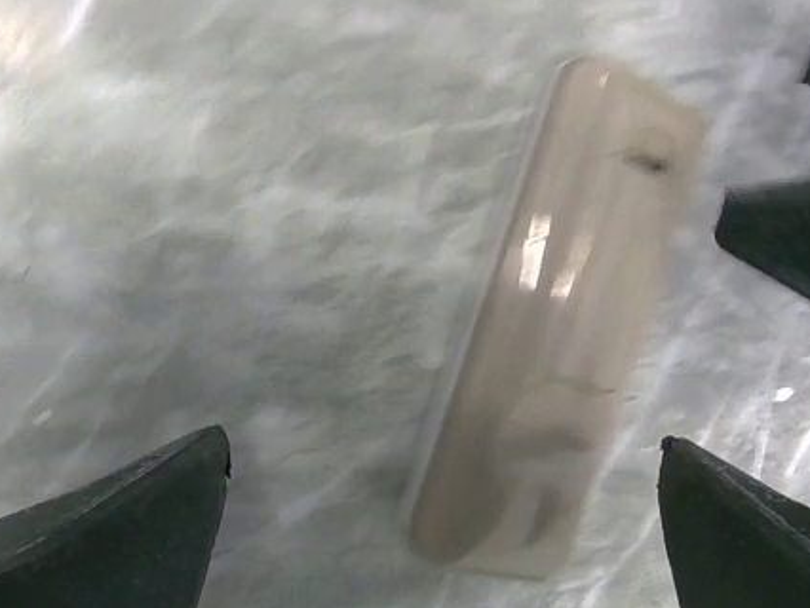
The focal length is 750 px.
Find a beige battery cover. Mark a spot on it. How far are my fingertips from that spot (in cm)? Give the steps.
Where the fingertips would meet: at (441, 450), depth ≈ 14.9 cm
Beige battery cover: at (518, 434), depth ≈ 18.2 cm
Forward = object depth − fingertip depth = 18.2 − 14.9 = 3.3 cm
Right of the fingertips ≈ 1.7 cm
Down from the fingertips ≈ 0.0 cm
Distance = √(forward² + right² + down²) = √(3.3² + 1.7² + 0.0²) = 3.7 cm
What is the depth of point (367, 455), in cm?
18.6
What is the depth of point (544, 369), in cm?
18.0
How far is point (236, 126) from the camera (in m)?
0.15
